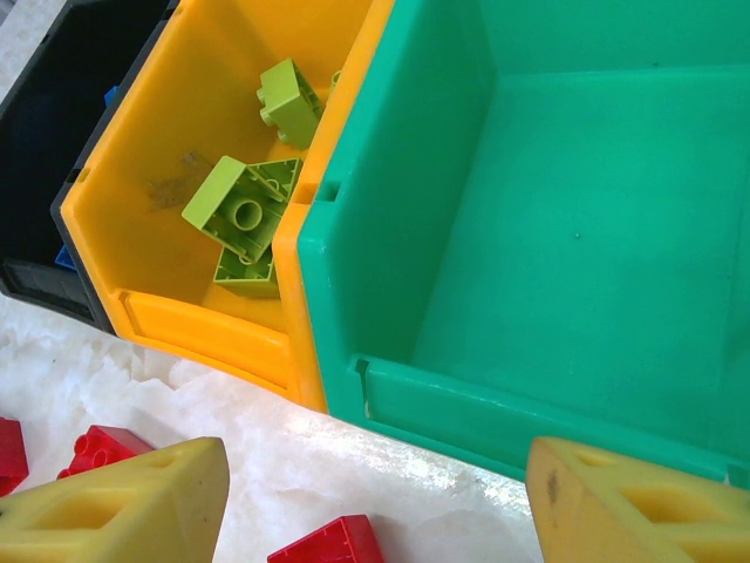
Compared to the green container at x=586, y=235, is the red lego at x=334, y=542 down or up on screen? Down.
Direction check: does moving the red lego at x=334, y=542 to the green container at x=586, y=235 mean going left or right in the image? Right.
